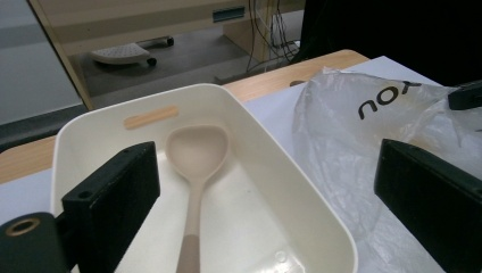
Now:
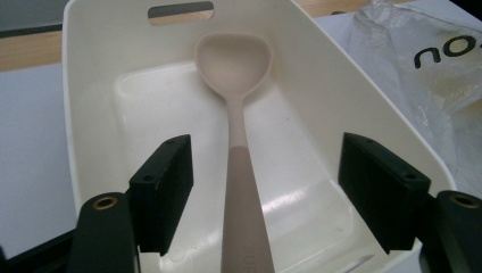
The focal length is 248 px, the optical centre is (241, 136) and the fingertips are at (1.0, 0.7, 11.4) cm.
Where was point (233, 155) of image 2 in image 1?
[185, 243]
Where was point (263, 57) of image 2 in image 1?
[222, 142]
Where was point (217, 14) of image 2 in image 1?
[182, 113]
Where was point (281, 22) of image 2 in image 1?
[231, 114]
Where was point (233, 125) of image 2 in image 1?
[191, 211]
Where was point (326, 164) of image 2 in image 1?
[283, 231]
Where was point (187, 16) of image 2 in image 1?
[157, 118]
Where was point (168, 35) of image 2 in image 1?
[142, 135]
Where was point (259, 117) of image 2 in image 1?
[223, 194]
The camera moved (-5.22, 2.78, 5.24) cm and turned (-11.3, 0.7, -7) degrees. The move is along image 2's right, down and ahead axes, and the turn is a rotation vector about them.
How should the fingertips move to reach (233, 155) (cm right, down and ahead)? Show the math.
In image 1: (185, 243)
Lens distortion: small
Corrected for the turn = (185, 243) rotated by (11.3, -0.7, 7) degrees = (176, 182)
Shift in x = 176 - 233 = -57 px
Pixels from centre = 176 - 241 = -65 px
Depth = (focal length × move right - pixels from centre × move ahead) / shift = (248 × (-5.22) - (-65) × 5.24) / (-57) = (-1294.56 - (-340.6)) / (-57) = -953.96 / (-57) = 16.7 cm
Right of the camera = (x - centre x) × depth / focal length = (233 - 241) × 16.7 / 248 = -0.5 cm
Down from the camera = (y - centre y) × depth / focal length = (155 - 136) × 16.7 / 248 = 1.3 cm
From the fingertips = (right, down, depth) - fingertips = (-0.5, 1.3, 16.7) - (1.0, 0.7, 11.4) = (-1.5, 0.6, 5.3) cm
Between the fingers? no
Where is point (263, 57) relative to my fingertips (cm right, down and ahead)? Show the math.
In image 1: (222, 142)
Lens distortion: small
Corrected for the turn = (222, 142) rotated by (11.3, -0.7, 7) degrees = (221, 90)
Shift in x = 221 - 263 = -42 px
Pixels from centre = 221 - 241 = -20 px
Depth = (focal length × move right - pixels from centre × move ahead) / shift = (248 × (-5.22) - (-20) × 5.24) / (-42) = (-1294.56 - (-104.8)) / (-42) = -1189.76 / (-42) = 28.3 cm
Right of the camera = (x - centre x) × depth / focal length = (263 - 241) × 28.3 / 248 = 2.5 cm
Down from the camera = (y - centre y) × depth / focal length = (57 - 136) × 28.3 / 248 = -9.0 cm
From the fingertips = (right, down, depth) - fingertips = (2.5, -9.0, 28.3) - (1.0, 0.7, 11.4) = (1.5, -9.7, 16.9) cm
Between the fingers? no
